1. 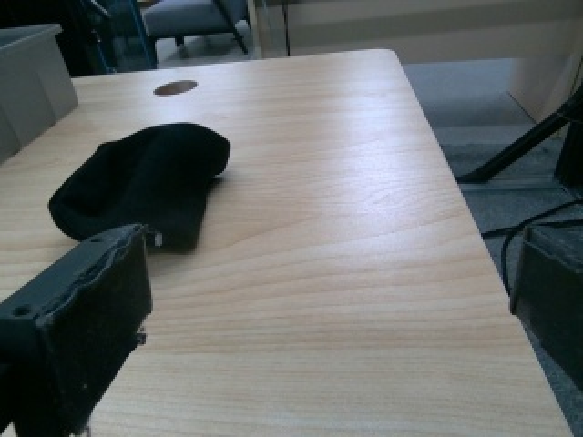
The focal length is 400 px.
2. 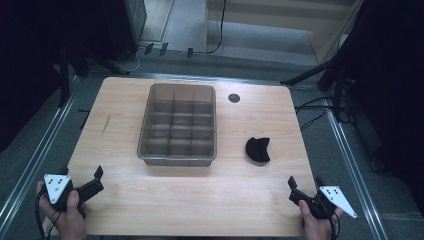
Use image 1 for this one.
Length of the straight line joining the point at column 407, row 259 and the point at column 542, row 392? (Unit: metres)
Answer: 0.074
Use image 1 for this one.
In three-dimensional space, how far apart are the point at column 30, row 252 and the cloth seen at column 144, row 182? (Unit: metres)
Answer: 0.083
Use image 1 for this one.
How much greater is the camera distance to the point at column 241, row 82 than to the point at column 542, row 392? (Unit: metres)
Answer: 0.309
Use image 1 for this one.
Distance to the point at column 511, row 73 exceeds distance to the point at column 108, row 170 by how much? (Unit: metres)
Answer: 1.618
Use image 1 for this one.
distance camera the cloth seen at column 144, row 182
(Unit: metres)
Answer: 0.207
